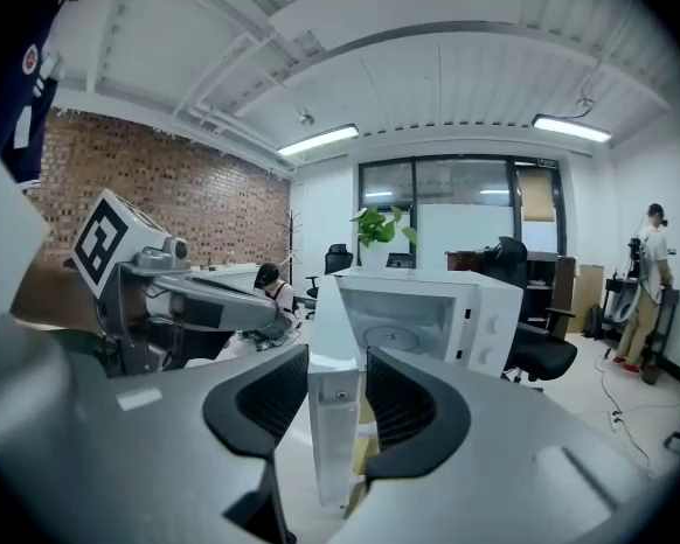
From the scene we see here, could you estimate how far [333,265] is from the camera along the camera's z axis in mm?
2842

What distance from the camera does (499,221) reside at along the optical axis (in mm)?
2099

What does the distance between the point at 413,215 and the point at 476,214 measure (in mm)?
1006

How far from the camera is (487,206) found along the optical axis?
7.052 feet

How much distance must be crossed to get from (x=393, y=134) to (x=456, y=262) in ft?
7.270

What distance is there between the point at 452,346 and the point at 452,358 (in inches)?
1.42

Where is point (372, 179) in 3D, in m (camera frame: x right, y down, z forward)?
(0.570, -1.639, 2.864)

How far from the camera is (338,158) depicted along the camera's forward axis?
9.283 ft

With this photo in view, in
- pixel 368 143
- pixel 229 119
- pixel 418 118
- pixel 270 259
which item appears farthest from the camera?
pixel 270 259

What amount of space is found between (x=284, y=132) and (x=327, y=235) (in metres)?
1.831

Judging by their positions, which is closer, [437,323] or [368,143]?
[437,323]

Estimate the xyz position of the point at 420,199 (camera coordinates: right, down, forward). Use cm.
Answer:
(129.8, -117.6, 258.3)

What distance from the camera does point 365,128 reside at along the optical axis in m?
2.215

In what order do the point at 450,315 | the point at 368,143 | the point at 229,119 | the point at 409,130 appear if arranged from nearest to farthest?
1. the point at 450,315
2. the point at 229,119
3. the point at 409,130
4. the point at 368,143

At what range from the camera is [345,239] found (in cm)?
296.2

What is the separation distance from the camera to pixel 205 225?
1.957 m

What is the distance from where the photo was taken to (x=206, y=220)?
6.419 ft

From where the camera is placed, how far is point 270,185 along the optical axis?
2865mm

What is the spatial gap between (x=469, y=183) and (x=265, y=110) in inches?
123.14

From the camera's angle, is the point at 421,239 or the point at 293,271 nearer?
the point at 421,239

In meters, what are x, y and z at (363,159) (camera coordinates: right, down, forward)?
(0.421, -1.970, 2.746)

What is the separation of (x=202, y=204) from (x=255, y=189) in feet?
3.133

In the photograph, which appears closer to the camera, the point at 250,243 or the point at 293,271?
the point at 250,243
